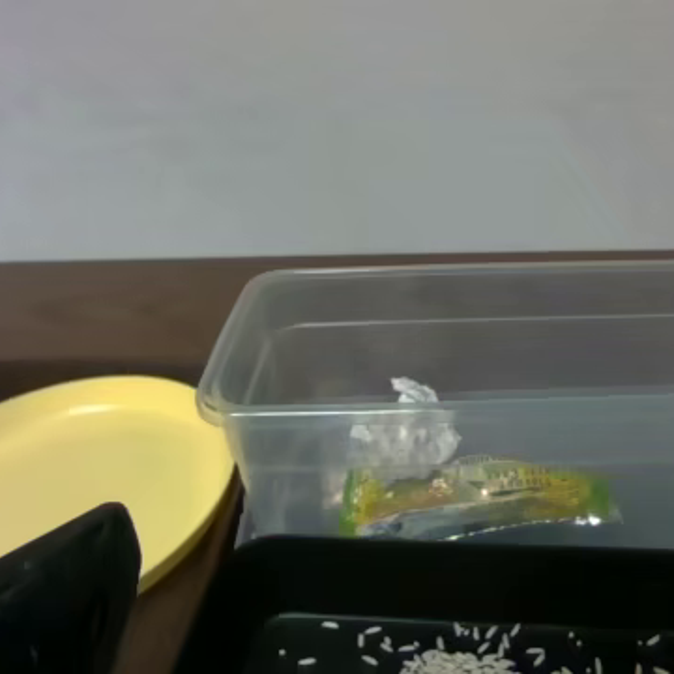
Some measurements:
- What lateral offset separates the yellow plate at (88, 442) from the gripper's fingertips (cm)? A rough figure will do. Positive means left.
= +20
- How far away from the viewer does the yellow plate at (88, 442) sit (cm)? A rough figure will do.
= 37
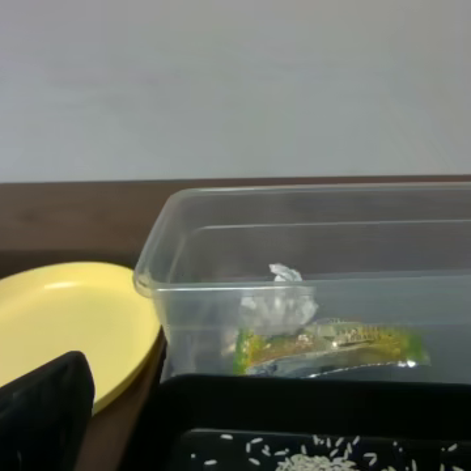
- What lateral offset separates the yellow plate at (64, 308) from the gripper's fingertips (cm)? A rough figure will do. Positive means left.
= +20
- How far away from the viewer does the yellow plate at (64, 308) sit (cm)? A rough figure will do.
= 37
